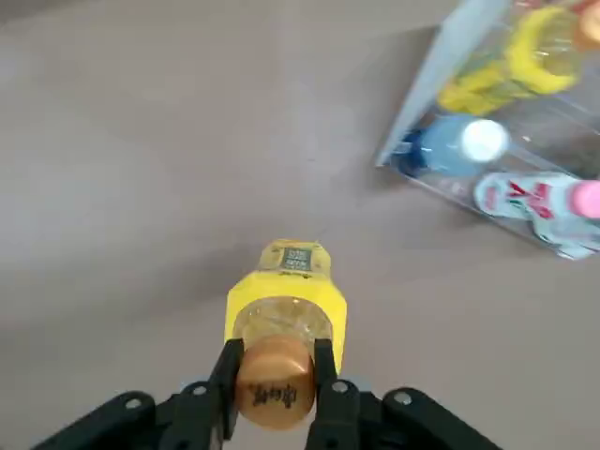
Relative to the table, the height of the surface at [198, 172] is 0 in.
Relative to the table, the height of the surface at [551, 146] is 1 in.
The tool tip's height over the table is 17 in.
